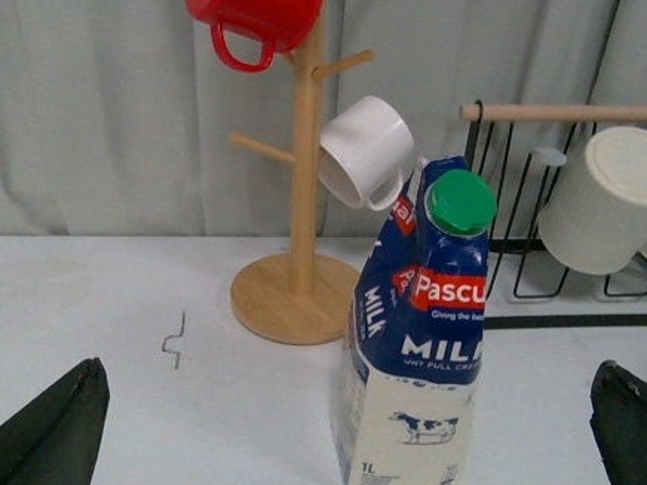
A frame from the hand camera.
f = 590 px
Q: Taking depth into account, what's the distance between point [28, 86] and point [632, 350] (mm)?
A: roughly 565 millimetres
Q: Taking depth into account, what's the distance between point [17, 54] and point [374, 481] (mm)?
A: roughly 440 millimetres
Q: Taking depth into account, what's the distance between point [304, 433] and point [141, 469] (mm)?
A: roughly 111 millimetres
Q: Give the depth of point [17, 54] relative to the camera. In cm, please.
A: Close to 48.5 centimetres.
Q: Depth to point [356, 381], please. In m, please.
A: Around 0.342 metres.
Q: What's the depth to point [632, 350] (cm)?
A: The depth is 51.1 centimetres.
